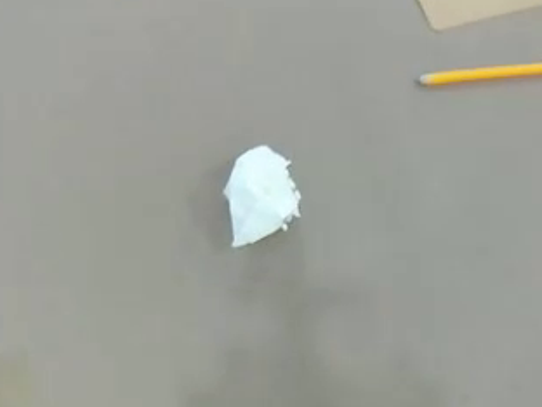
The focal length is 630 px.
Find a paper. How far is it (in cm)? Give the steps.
Position in the image: (263, 193)
Edge pixels: (227, 200), (296, 188)
Apparent size = √((296 − 227)² + (200 − 188)²) = 70 px
Real size ≈ 4.3 cm
Distance = focal length × real size / apparent size = 630 × 4.3 / 70 = 38.7 cm
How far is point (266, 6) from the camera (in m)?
0.42
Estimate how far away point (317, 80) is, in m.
0.42
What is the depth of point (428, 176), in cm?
42.1
